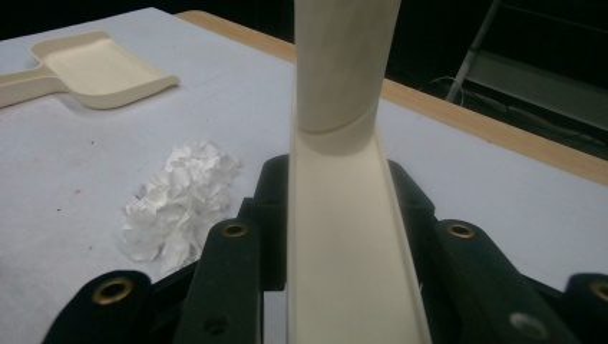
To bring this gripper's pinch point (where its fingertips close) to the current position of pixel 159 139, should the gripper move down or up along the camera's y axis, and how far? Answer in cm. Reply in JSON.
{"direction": "up", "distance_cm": 3.8}

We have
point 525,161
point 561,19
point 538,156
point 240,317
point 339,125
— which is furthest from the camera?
point 561,19

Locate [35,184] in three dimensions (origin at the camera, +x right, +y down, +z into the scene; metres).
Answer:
(-0.214, 0.010, 0.247)

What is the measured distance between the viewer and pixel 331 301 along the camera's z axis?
0.214 ft

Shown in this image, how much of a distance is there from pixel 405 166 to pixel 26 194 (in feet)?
1.054

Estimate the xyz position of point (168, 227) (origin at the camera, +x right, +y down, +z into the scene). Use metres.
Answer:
(-0.099, 0.041, 0.228)

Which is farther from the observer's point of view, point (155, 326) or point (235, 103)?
point (235, 103)

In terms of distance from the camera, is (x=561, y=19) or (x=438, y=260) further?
(x=561, y=19)

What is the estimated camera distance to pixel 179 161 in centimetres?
26.9

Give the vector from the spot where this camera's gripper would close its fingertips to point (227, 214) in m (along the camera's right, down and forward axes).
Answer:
(-0.068, 0.027, 0.132)

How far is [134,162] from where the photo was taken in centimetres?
27.6

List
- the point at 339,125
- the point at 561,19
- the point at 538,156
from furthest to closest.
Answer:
the point at 561,19 → the point at 538,156 → the point at 339,125

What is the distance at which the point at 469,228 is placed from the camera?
0.235ft

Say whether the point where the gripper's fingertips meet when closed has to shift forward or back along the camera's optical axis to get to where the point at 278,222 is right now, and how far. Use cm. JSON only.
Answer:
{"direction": "back", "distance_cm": 3.2}

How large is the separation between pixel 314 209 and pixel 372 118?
0.114ft

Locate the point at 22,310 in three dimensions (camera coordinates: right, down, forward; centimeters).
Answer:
(-16.3, 8.0, 18.0)

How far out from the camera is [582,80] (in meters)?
1.258

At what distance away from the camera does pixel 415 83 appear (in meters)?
1.729

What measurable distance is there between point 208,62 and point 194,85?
6.5 cm

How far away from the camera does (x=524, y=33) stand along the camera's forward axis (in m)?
1.278

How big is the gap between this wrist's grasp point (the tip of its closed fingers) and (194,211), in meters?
0.161

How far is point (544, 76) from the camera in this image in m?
1.324

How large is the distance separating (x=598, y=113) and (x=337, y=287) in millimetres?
1747

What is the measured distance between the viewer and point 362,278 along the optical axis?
0.224 feet

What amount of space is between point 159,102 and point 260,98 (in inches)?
4.42

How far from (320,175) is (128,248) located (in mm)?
187
